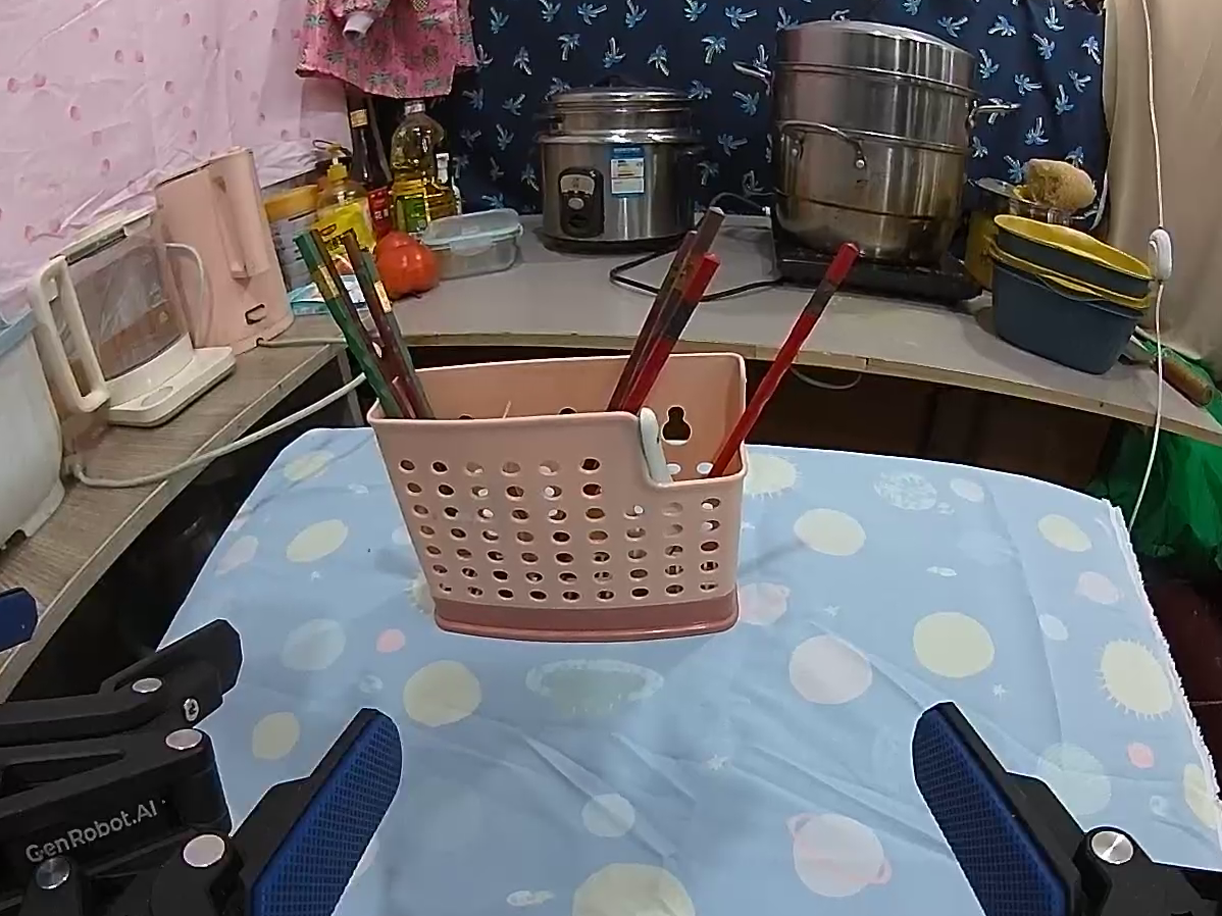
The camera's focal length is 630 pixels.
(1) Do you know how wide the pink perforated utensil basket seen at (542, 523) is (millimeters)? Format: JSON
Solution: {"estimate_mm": 179}
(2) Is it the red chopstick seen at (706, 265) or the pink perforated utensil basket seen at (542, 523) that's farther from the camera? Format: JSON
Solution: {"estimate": "pink perforated utensil basket"}
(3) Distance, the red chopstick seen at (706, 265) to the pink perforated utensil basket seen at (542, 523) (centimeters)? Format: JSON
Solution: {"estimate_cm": 15.1}
